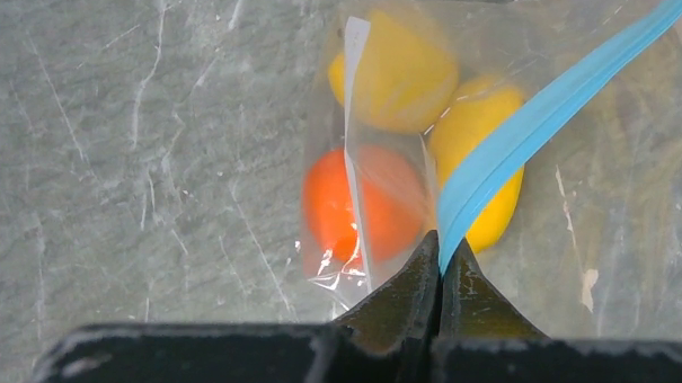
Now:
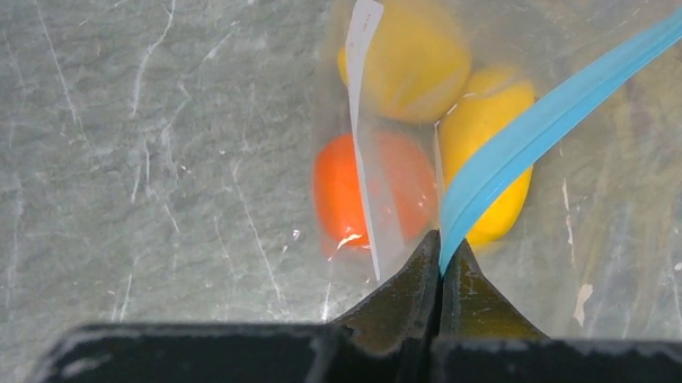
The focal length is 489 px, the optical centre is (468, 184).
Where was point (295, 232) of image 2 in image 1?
[297, 244]
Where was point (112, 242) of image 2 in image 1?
[127, 269]
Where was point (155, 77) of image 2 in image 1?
[150, 109]
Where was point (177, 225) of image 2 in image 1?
[185, 248]
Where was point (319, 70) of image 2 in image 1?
[302, 85]
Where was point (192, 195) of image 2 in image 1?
[196, 217]
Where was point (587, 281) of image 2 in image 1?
[591, 266]
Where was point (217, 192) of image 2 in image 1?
[219, 212]
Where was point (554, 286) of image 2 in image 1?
[558, 274]
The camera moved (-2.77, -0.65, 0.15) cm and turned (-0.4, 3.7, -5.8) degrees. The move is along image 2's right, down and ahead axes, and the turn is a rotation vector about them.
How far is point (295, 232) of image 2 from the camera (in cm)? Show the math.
Same point in image 1: (297, 244)
Lens distortion: small
With the camera's turn undone = (297, 244) rotated by (0.4, -3.7, 5.8) degrees = (256, 222)
Shift in x = 256 - 295 = -39 px
Pixels from centre = 256 - 468 = -212 px
Depth = (focal length × move right - pixels from centre × move ahead) / shift = (489 × (-2.77) - (-212) × 0.15) / (-39) = (-1354.53 - (-31.8)) / (-39) = -1322.73 / (-39) = 33.9 cm
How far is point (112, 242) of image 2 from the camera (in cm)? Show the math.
Same point in image 1: (127, 269)
Lens distortion: small
With the camera's turn undone = (127, 269) rotated by (0.4, -3.7, 5.8) degrees = (71, 231)
Shift in x = 71 - 112 = -41 px
Pixels from centre = 71 - 468 = -397 px
Depth = (focal length × move right - pixels from centre × move ahead) / shift = (489 × (-2.77) - (-397) × 0.15) / (-41) = (-1354.53 - (-59.55)) / (-41) = -1294.98 / (-41) = 31.6 cm
